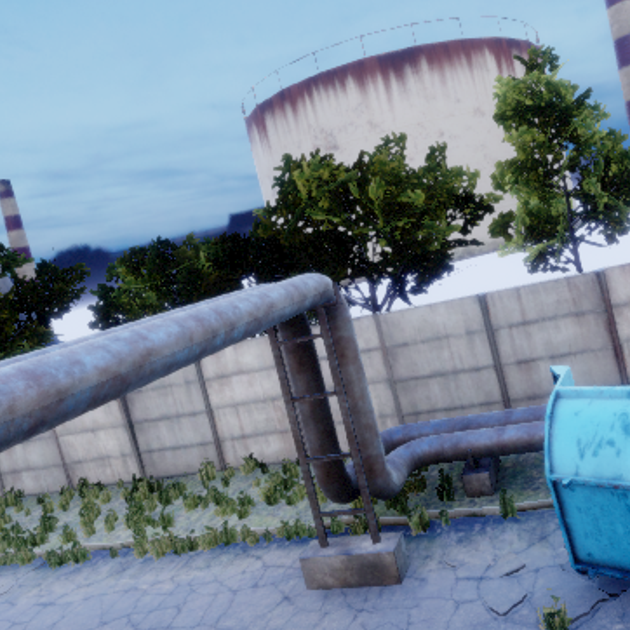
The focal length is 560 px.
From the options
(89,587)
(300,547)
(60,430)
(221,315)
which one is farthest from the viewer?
(60,430)

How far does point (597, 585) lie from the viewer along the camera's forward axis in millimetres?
8091

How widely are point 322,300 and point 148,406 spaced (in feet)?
35.5

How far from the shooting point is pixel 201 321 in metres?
6.48

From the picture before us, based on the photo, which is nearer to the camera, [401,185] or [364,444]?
[364,444]

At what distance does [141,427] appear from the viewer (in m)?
18.8

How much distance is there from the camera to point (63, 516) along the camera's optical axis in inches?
718

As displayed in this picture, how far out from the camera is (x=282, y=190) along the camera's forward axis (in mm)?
18124

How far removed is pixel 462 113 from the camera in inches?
2924

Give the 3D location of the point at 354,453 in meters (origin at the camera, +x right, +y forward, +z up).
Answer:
(0.75, 9.85, -2.31)

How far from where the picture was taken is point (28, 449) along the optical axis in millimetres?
20878

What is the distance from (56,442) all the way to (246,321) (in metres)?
15.6

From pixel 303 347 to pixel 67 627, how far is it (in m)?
6.86

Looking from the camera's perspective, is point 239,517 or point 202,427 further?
point 202,427

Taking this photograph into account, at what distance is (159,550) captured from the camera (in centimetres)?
1358

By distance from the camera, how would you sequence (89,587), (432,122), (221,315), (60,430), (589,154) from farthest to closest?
1. (432,122)
2. (60,430)
3. (589,154)
4. (89,587)
5. (221,315)

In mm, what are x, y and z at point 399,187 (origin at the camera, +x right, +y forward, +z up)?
(2601, 16330, 3908)

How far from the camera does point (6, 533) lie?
17.7 meters

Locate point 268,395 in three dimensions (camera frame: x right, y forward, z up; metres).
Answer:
(-1.18, 16.78, -2.22)

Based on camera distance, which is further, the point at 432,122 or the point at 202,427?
the point at 432,122

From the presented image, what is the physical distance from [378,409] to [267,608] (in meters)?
6.19

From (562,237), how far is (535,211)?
5.93ft

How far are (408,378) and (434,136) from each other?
219 feet
